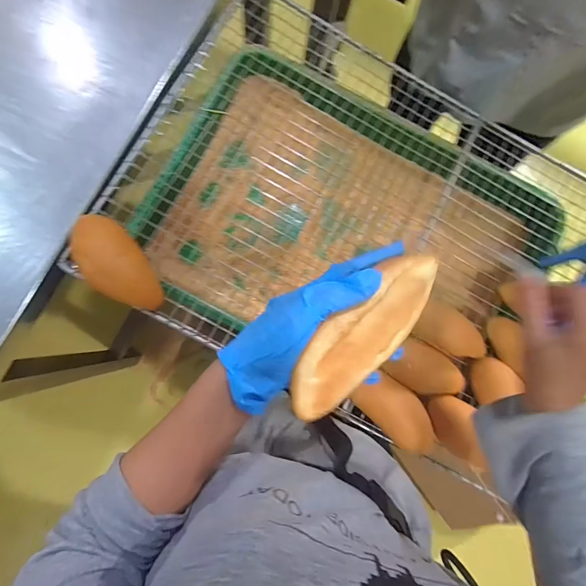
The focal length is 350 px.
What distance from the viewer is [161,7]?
67.8 centimetres

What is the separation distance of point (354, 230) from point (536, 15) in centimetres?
41.9

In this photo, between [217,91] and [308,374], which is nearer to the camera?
[308,374]

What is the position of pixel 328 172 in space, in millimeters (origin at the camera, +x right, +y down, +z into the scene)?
(61, -206, 601)

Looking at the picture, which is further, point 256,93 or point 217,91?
point 256,93

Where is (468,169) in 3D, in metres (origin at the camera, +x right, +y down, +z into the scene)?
(0.283, -0.200, 0.566)

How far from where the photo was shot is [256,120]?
2.040ft

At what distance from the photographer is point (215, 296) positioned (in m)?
0.560

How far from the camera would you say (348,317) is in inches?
9.80

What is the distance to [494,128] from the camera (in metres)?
0.581

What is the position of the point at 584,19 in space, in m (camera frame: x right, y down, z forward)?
(0.420, -0.394, 0.505)

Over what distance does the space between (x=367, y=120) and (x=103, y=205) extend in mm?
421

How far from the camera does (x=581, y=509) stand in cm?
27.8

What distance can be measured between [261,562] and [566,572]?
27.0 centimetres

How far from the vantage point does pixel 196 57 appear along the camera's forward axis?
0.524m

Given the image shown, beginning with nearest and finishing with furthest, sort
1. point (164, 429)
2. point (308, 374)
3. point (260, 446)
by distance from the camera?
point (308, 374), point (164, 429), point (260, 446)

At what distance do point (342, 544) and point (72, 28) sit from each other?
865mm

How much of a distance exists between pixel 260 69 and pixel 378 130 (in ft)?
0.676

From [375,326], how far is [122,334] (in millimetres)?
1000

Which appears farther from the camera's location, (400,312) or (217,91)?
(217,91)

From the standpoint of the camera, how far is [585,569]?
27.2 cm

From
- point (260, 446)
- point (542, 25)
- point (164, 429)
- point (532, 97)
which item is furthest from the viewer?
point (532, 97)

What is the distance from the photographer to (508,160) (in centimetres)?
57.7
